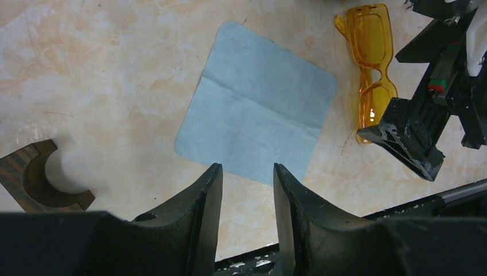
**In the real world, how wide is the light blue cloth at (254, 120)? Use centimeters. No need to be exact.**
14 centimeters

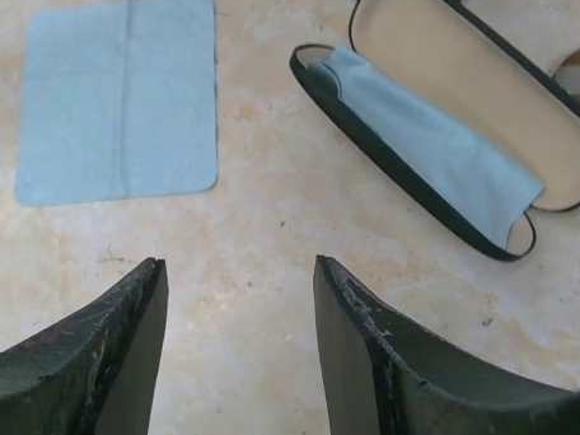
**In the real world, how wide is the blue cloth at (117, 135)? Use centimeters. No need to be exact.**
13 centimeters

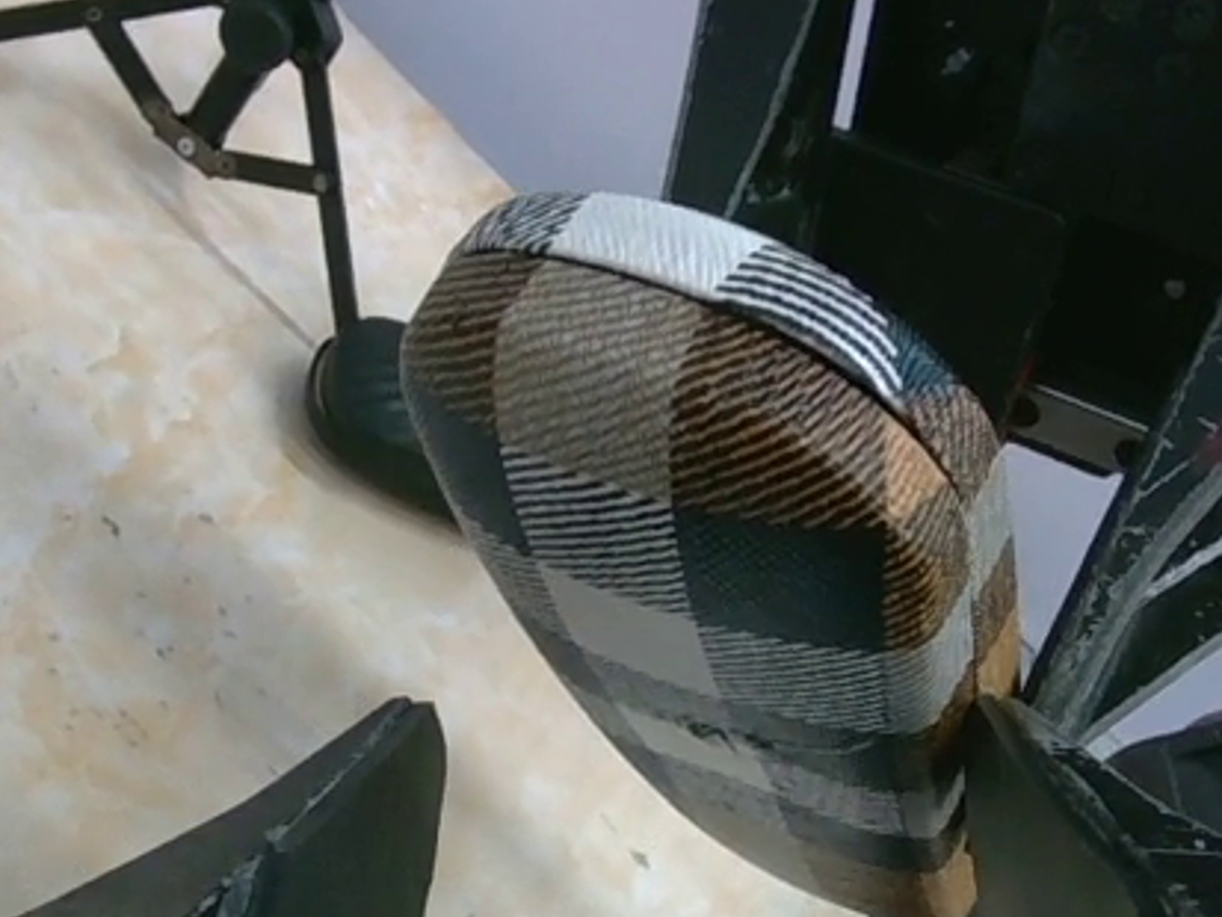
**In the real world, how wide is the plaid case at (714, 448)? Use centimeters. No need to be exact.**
7 centimeters

